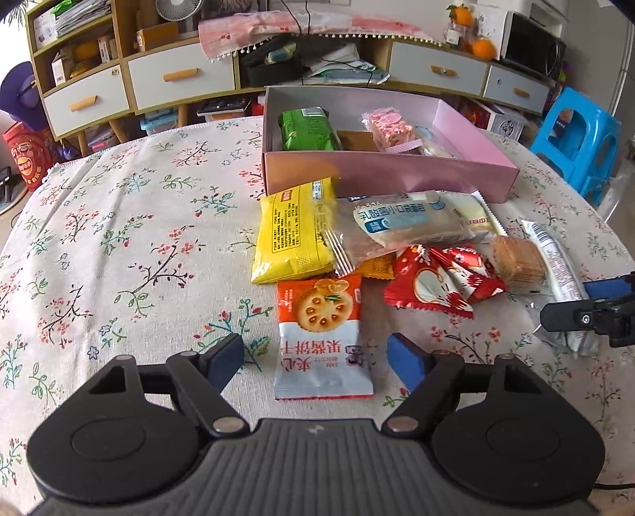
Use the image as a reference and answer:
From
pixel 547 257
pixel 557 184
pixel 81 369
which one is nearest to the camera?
pixel 81 369

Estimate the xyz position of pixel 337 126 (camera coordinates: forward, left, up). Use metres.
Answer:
(0.347, -0.028, 0.184)

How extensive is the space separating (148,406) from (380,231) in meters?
0.150

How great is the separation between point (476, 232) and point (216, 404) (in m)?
0.224

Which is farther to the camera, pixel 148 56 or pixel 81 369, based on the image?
pixel 148 56

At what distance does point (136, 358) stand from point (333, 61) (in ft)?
3.467

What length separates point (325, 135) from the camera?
23.0 centimetres

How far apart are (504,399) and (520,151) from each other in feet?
1.600

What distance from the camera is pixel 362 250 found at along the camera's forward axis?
167 millimetres

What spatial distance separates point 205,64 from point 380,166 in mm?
886

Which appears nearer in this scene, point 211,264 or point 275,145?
point 211,264

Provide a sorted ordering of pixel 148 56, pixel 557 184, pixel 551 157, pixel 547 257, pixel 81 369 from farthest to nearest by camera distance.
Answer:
pixel 551 157 > pixel 148 56 > pixel 557 184 > pixel 547 257 > pixel 81 369

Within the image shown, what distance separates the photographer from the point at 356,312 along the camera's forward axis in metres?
0.161

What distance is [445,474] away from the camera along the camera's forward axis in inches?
1.67

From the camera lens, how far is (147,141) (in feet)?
1.046

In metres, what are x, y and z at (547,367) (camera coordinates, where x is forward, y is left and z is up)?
(0.150, -0.162, -0.068)

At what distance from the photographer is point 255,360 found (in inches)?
6.11

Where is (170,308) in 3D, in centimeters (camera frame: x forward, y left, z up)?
(17.2, 9.2, -2.5)

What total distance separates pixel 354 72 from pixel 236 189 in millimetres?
889

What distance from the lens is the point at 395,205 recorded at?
0.186m

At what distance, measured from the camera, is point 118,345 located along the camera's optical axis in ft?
0.495

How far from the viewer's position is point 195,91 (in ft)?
2.679
